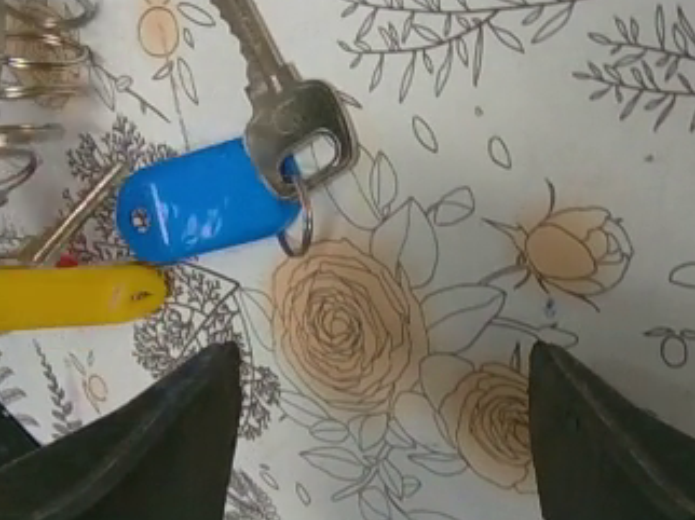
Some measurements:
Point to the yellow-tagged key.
(52, 294)
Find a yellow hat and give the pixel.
No yellow hat in view, so I can't say.
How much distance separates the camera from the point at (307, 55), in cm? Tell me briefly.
It's 16.9 centimeters away.
